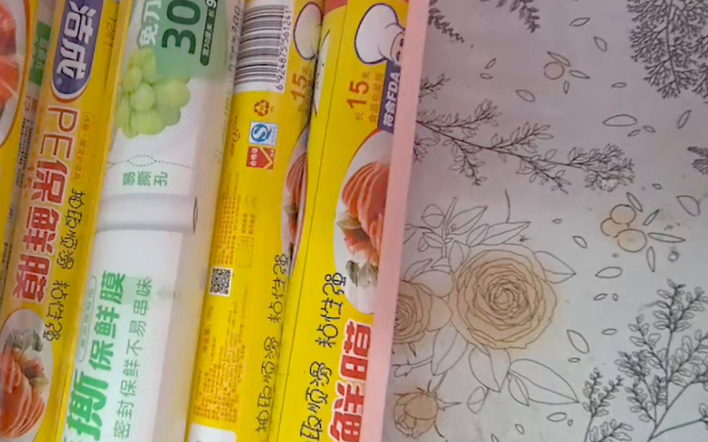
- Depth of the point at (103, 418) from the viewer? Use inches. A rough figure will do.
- I'd say 8 in.
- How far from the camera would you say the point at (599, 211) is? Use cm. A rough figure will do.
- That's 28 cm.
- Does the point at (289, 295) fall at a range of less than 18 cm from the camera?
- no
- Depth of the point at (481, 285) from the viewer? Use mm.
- Estimated at 276 mm.
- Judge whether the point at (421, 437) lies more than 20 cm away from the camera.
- yes
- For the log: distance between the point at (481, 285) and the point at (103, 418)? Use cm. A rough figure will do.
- About 16 cm.
